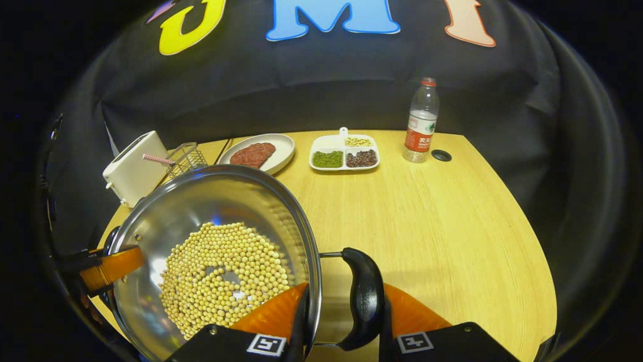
**Where along the depth axis is the surface at x=229, y=101, counting from the camera? Tell me briefly.**
Looks like 53.9 centimetres.

**Where along the depth axis is the surface at x=250, y=142, counting from the camera? Tell me briefly.**
Looks like 54.5 centimetres.

**Where along the depth axis is the surface at x=406, y=54, counting from the camera? Tell me briefly.**
Looks like 39.3 centimetres.

**Where along the depth axis is the surface at x=321, y=116, counting from the camera? Tell me briefly.**
Looks like 56.4 centimetres.

**Where along the depth axis is the surface at x=189, y=255, counting from the camera? Tell me briefly.**
Looks like 18.6 centimetres.

**Where along the depth axis is the surface at x=470, y=226, counting from the camera? Tell me briefly.**
Looks like 26.9 centimetres.

**What's the depth to the surface at x=419, y=57? Tell me briefly.**
39.0 centimetres from the camera.

